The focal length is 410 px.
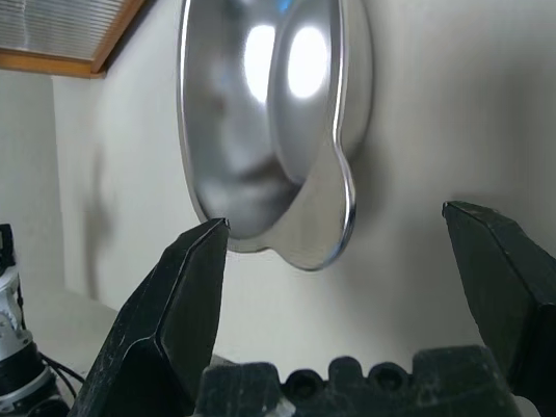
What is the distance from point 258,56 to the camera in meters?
0.199

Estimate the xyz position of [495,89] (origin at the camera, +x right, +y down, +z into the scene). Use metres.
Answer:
(0.059, -0.032, 0.108)

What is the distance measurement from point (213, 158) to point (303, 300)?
84mm

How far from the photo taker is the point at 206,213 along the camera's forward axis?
0.197 metres

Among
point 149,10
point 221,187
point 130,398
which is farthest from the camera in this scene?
point 149,10

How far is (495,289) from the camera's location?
79 mm

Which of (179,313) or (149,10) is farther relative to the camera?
(149,10)

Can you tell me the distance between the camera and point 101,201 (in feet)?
1.472

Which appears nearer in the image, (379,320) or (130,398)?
(130,398)

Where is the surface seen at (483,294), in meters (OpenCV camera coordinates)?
(0.043, 0.018, 0.084)

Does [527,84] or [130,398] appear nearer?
[130,398]

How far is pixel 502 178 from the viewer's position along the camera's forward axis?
0.354ft

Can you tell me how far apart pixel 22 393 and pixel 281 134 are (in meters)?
0.409

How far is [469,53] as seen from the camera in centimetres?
11.4

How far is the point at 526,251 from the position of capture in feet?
0.248

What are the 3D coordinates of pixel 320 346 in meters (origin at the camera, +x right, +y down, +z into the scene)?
(0.017, 0.056, 0.168)

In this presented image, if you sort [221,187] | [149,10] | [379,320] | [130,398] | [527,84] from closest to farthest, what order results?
[130,398], [527,84], [379,320], [221,187], [149,10]

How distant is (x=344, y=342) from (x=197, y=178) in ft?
0.347

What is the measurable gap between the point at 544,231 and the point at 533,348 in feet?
0.143

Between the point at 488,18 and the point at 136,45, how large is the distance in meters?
0.317

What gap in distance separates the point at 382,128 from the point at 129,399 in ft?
0.363

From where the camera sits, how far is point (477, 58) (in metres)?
0.112

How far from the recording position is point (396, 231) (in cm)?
13.5
